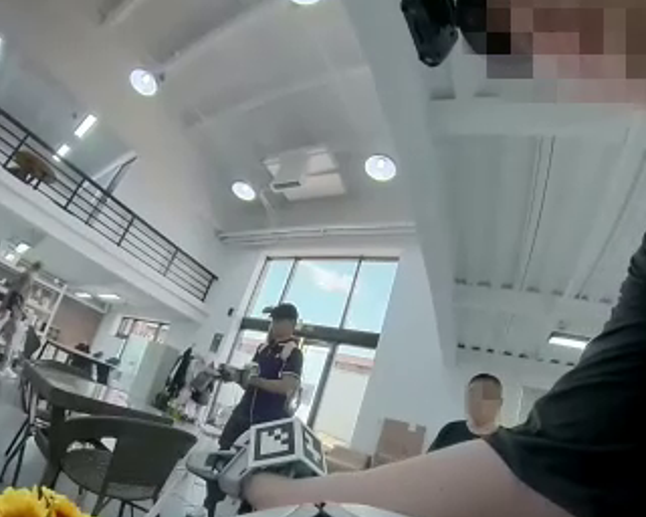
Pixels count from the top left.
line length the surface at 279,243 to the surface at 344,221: 1.7 m.
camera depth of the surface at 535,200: 1.9 m.
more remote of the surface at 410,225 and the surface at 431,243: The surface at 410,225.
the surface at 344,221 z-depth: 6.2 m.
